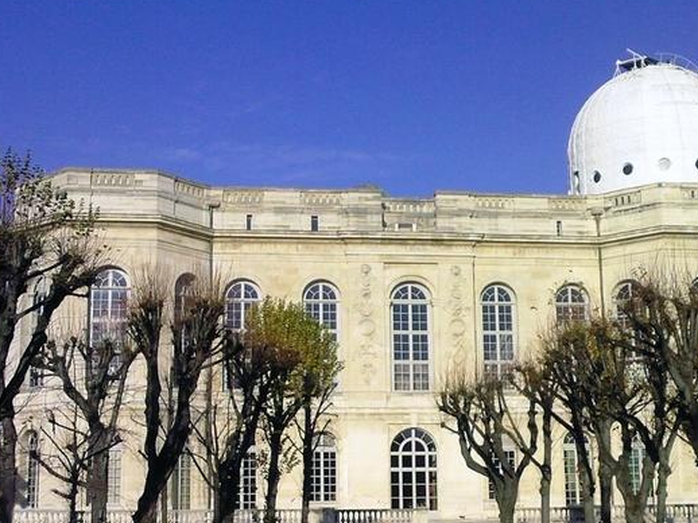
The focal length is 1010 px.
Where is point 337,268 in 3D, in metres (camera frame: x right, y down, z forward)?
(-0.47, 0.30, 41.21)

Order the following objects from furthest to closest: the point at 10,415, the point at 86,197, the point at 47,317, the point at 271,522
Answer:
the point at 86,197
the point at 271,522
the point at 10,415
the point at 47,317

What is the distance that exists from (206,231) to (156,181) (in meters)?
2.89

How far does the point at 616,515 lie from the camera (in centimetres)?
3665

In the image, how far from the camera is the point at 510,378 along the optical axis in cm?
2939

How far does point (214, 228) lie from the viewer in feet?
134

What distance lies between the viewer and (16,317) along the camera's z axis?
1809cm

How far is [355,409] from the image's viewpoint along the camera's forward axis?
1559 inches

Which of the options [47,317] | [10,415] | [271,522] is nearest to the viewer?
[47,317]

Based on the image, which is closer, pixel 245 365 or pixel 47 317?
pixel 47 317

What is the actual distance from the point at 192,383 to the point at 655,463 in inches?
423

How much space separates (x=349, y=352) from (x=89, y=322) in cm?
1111

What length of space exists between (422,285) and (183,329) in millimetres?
16373

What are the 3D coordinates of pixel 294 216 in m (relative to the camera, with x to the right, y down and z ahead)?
(-2.23, -1.84, 41.64)

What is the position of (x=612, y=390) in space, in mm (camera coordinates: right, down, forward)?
(6245, 3051, 23904)

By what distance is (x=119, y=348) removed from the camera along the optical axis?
31.6m

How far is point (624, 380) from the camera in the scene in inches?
1012

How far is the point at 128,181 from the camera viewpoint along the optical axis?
3851 centimetres

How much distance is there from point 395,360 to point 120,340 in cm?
1339

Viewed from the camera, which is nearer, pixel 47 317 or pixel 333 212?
pixel 47 317

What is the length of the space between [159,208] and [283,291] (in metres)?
6.00

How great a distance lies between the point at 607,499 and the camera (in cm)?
2434

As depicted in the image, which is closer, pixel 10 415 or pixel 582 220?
pixel 10 415
